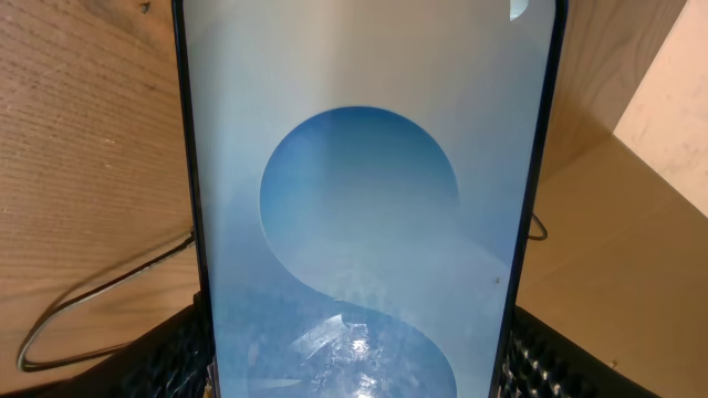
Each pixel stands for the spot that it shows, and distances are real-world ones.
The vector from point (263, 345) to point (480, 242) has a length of 6 cm.
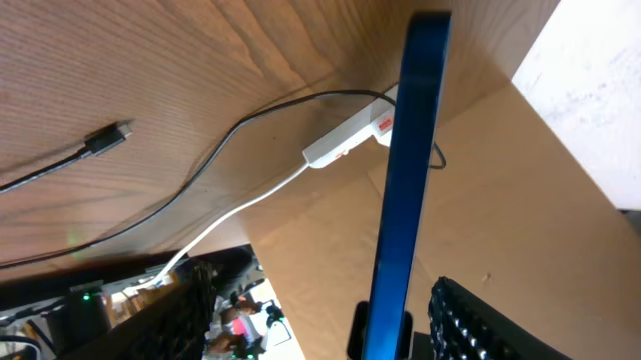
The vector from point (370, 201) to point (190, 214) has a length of 51 cm.
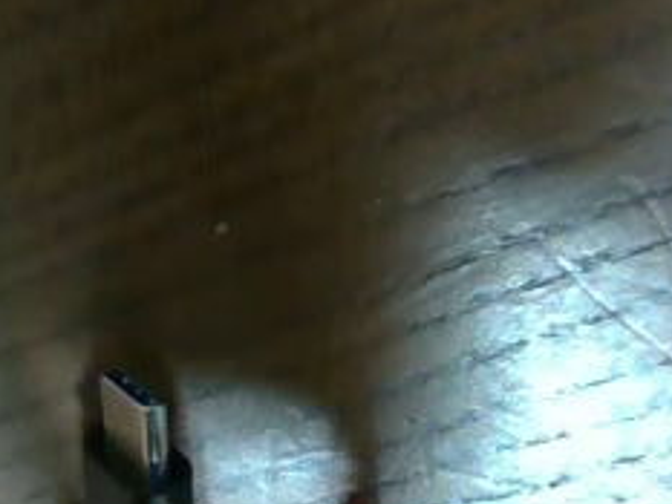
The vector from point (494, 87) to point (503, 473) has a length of 4 cm.
